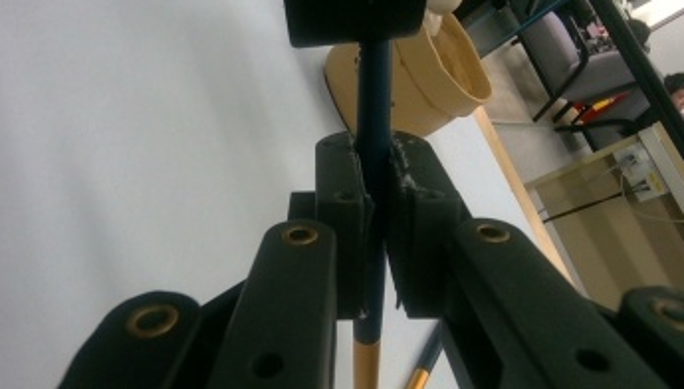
The distance from the camera to the spot at pixel (44, 237) is 5.5 in.
The camera sees the spot at pixel (575, 145) at a depth of 147.8 in.
Measured in 3D, the distance from the spot at pixel (44, 237) to the spot at pixel (175, 98) is 3.3 in.
The estimated distance from the spot at pixel (84, 173) to the spot at pixel (177, 14) is 4.2 in.
